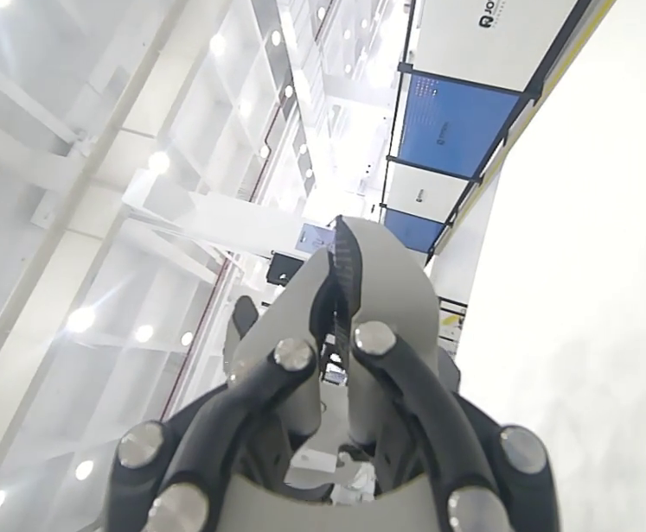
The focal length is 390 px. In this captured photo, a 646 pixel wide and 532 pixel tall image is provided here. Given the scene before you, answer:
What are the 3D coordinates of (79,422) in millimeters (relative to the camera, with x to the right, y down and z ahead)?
(-2281, 1473, 4073)

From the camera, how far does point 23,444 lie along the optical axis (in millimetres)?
3605

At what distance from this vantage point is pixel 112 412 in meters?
4.456

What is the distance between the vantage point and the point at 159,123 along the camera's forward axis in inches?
136.52

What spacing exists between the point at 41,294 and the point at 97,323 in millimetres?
712

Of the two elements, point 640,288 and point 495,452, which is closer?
point 495,452

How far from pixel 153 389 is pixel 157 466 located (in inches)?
211.77

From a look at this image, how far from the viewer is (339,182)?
575.5 centimetres

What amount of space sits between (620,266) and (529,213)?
0.729 ft

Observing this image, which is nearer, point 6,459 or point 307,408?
point 307,408

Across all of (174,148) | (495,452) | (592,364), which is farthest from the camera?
(174,148)

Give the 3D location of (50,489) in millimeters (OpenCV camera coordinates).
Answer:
(-2474, 2046, 4025)

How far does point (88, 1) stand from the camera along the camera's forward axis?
3155 mm

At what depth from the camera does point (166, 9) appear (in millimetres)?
3713

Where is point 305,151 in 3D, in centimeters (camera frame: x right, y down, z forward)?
(-22.0, -177.3, 585.6)

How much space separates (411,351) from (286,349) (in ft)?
0.089

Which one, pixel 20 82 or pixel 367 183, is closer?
pixel 20 82

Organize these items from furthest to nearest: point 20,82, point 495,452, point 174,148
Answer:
1. point 174,148
2. point 20,82
3. point 495,452

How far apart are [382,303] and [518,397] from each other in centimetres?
33.2

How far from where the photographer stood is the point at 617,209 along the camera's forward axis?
26.0 cm

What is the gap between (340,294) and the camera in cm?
11.4

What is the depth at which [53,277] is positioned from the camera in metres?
3.267

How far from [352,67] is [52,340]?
4826mm
